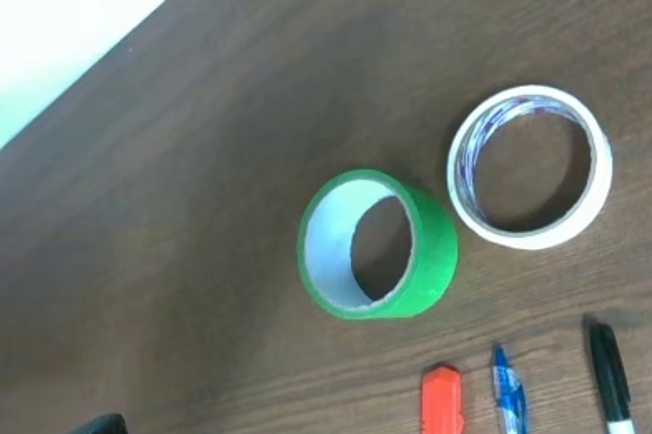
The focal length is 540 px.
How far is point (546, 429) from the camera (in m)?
0.304
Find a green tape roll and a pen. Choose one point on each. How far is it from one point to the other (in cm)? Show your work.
Green tape roll: pixel (361, 187), depth ~ 33.8 cm
Pen: pixel (609, 373), depth ~ 28.3 cm
Gap in the image plane ~ 16.9 cm
Depth gap = 33.8 - 28.3 = 5.5 cm
Distance = sqrt(gap in the image plane**2 + depth gap**2) = sqrt(16.9**2 + 5.5**2) = 17.8 cm
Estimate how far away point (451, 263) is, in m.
0.336
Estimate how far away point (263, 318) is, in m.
0.420
